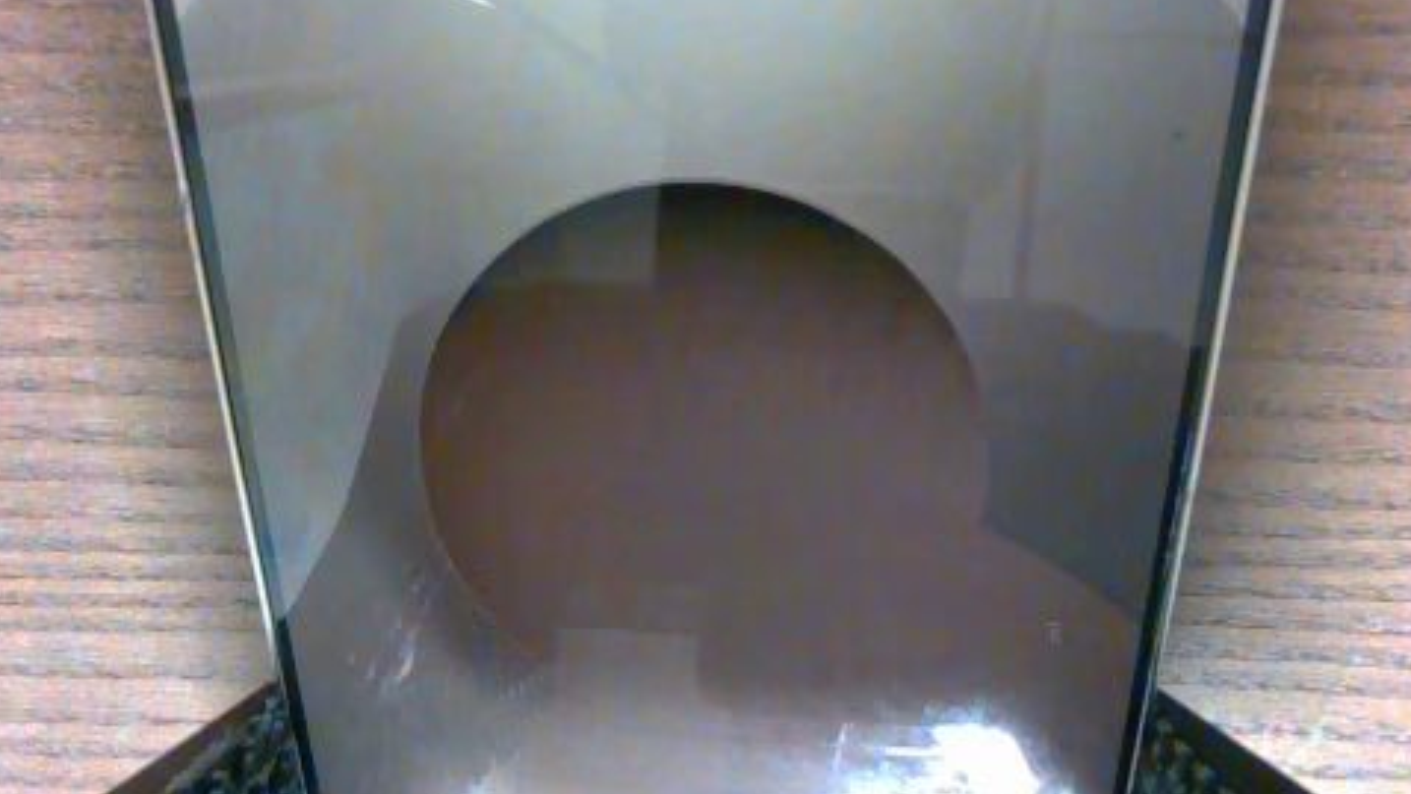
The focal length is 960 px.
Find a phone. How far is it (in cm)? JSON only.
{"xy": [715, 172], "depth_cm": 7.3}
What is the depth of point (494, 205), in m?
0.07
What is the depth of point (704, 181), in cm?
7.4
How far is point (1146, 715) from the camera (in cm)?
9.1
